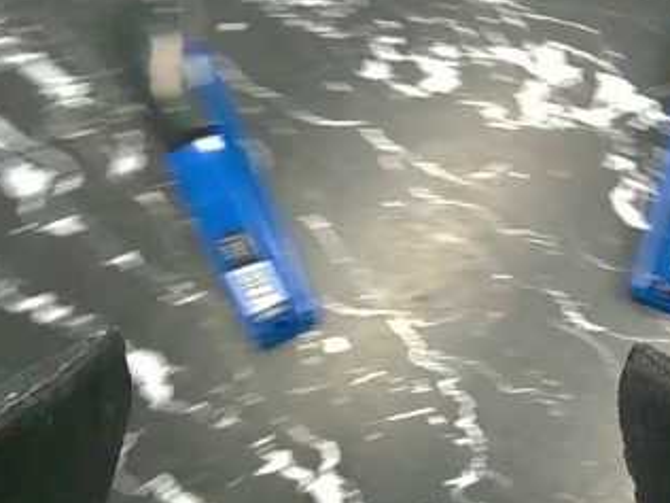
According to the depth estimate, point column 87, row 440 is 13.2 centimeters from the camera.
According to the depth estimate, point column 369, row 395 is 36.5 centimeters from the camera.
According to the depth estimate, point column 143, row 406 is 37.2 centimeters from the camera.
